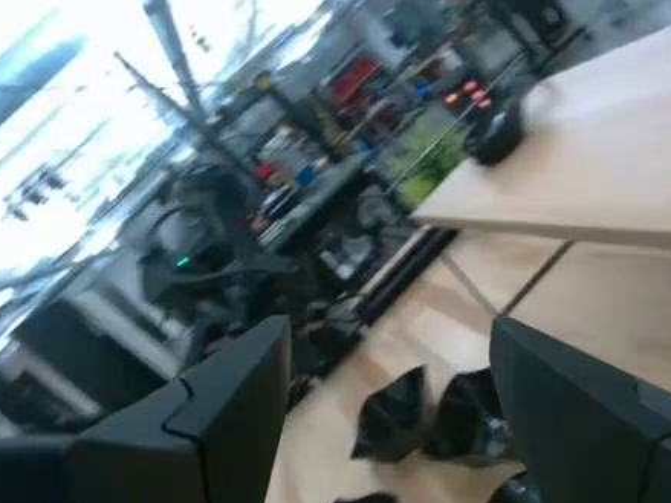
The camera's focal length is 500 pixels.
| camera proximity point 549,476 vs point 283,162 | Point 549,476 |
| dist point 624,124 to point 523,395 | 0.253 meters |
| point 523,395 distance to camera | 0.090 meters |
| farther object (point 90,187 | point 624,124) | Point 90,187 |
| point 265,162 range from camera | 1.537 meters |
